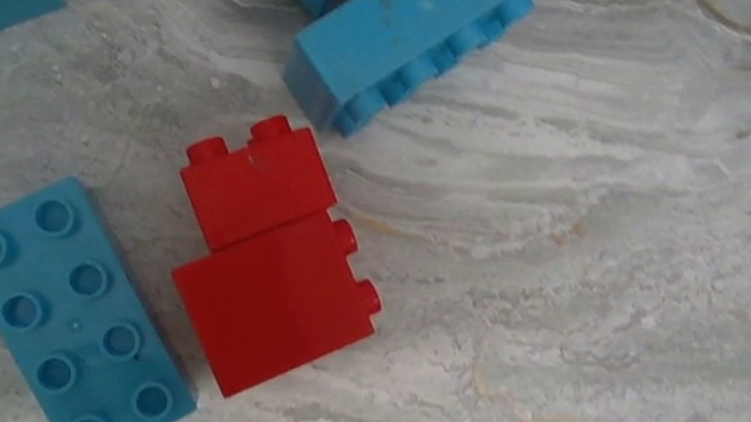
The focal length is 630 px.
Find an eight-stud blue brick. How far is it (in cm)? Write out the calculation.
Position in the image: (71, 321)
Opposite edges: (11, 354), (135, 287)
Size in pixels = √((135 - 11)² + (354 - 287)²) = 141 px
True size ≈ 3.2 cm
Distance from the camera = focal length × true size / size in pixels = 630 × 3.2 / 141 = 14.3 cm
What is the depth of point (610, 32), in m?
0.194
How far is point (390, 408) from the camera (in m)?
0.183
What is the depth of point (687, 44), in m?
0.200
